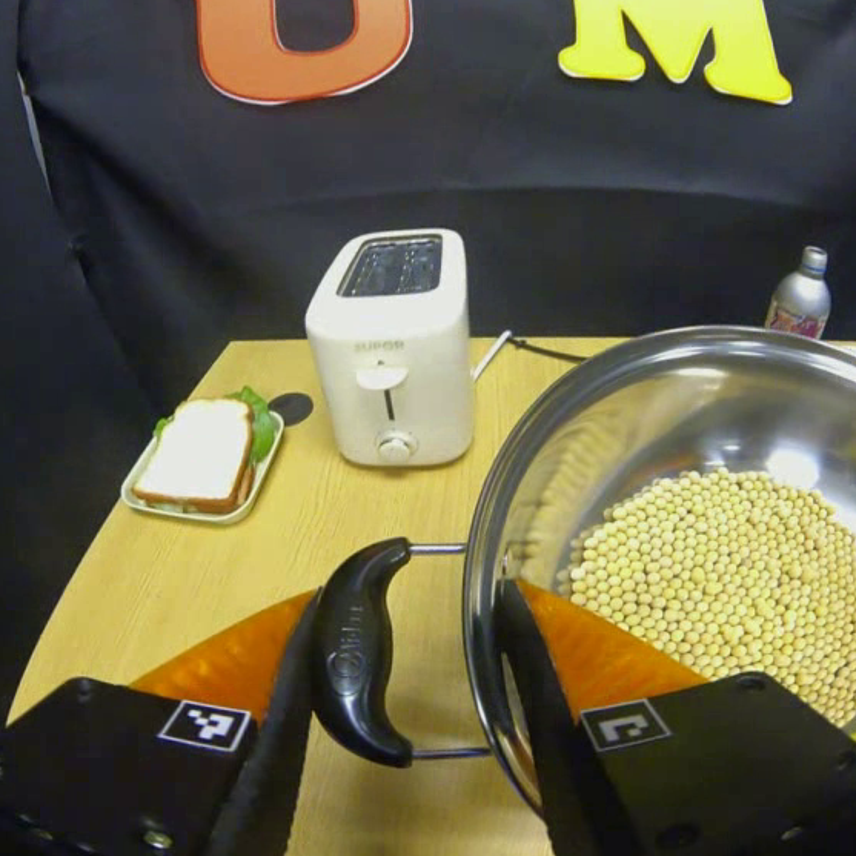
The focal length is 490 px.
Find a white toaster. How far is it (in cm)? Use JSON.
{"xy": [391, 354], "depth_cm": 33.5}
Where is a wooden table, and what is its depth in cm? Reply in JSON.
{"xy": [188, 577], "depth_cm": 32.0}
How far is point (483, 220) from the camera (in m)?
0.583
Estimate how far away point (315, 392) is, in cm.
50.8
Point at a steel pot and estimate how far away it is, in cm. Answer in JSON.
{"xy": [802, 423], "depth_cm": 20.0}
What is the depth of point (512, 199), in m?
0.566
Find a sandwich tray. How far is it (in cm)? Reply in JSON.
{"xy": [205, 457], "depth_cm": 38.0}
